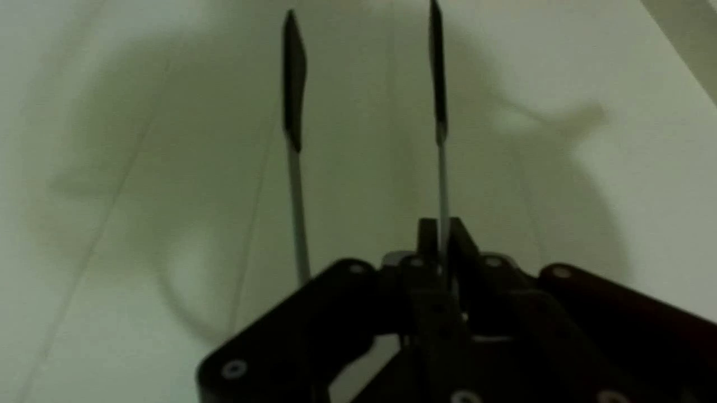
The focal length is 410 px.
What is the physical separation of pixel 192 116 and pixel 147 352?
6.29 inches

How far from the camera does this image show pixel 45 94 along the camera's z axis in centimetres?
28.8

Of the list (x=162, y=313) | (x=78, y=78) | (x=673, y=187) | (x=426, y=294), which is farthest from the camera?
(x=78, y=78)

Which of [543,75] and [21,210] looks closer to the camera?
[21,210]

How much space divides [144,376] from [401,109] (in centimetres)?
22.4

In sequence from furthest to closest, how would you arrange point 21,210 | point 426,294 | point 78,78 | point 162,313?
point 78,78 → point 21,210 → point 162,313 → point 426,294

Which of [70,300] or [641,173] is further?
[641,173]

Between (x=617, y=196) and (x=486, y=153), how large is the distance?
0.084 metres

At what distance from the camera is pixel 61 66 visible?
0.306 metres

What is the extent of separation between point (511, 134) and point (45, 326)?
29.0 centimetres

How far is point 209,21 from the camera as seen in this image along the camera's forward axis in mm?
352

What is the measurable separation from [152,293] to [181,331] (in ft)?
0.090

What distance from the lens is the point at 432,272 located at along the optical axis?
0.123 meters

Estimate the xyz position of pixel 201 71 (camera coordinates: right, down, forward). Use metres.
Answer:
(-0.121, -0.100, 0.312)

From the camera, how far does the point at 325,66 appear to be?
1.064 ft

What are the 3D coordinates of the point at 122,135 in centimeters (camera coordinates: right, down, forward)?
(-15.7, -4.5, 27.1)

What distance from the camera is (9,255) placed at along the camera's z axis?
0.716 ft

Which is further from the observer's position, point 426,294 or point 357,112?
point 357,112

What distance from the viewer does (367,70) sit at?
12.73 inches

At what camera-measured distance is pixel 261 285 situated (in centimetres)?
21.7

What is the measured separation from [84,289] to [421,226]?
0.575 ft

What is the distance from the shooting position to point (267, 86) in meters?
0.308

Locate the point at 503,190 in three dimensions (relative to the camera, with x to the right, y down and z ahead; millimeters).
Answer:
(89, -8, 257)
